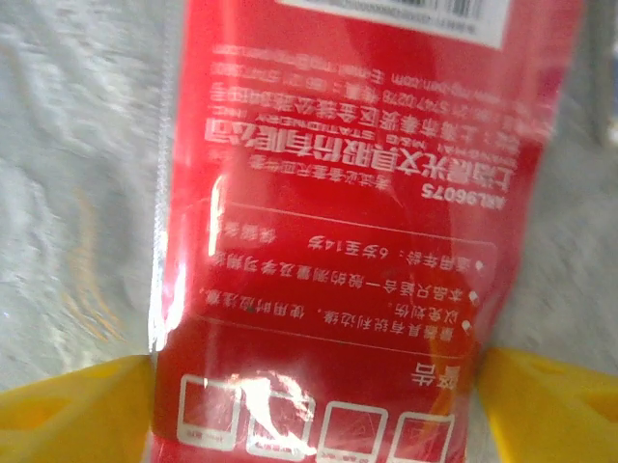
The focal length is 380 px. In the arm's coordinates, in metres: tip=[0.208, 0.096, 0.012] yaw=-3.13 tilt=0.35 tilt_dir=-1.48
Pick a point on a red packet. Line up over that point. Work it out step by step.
Red packet: pixel (367, 193)
Where the gripper would land: (319, 374)
Offset right in the image ≈ 0.011 m
Offset up in the image ≈ 0.044 m
Image right, in the arm's axes = (cos(yaw), sin(yaw)) = (cos(-3.13), sin(-3.13)) = (-1.000, -0.012)
Image up, in the arm's axes = (-sin(yaw), cos(yaw)) = (0.012, -1.000)
Move = offset right × image right + offset up × image up = 0.011 × (-1.000, -0.012) + 0.044 × (0.012, -1.000) = (-0.010, -0.044) m
Target = tip + move = (0.208, 0.096) + (-0.010, -0.044) = (0.198, 0.052) m
Length of the move = √((-0.010)² + (-0.044)²) = 0.045 m
Lined up before moving (within 0.02 m)? 0.045 ≥ 0.02, so no
